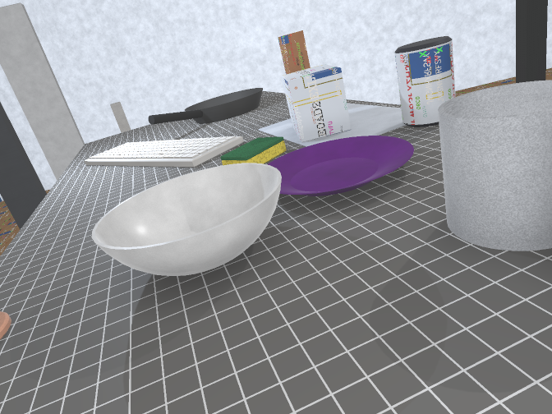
Distance of the keyboard at (166, 153) from the lens, in inches? No need to be exact.
=> roughly 30 inches
Distance of the mug at (517, 162) from the lens, in inches? No need to be exact.
=> roughly 9 inches
Distance of point (466, 190) from the lens, in inches? No need to be exact.
=> roughly 11 inches
Distance of the sponge at (255, 151) from the lens, in inches? No need to be exact.
=> roughly 23 inches
Distance of the box at (317, 102) from the lens, in inches? No need to be exact.
=> roughly 25 inches
Distance of point (207, 236) from the lens, in inches? No need to be exact.
=> roughly 11 inches
Is the distance from the camera to point (511, 191) greater than the distance to point (350, 109)? (Y/N)
=> N
how far away is the box at (317, 102) from the keyboard at (166, 153)
(in inches) No need to be exact.
=> roughly 13 inches
